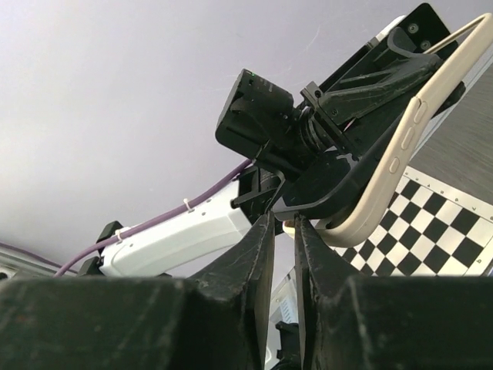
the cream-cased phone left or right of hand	right
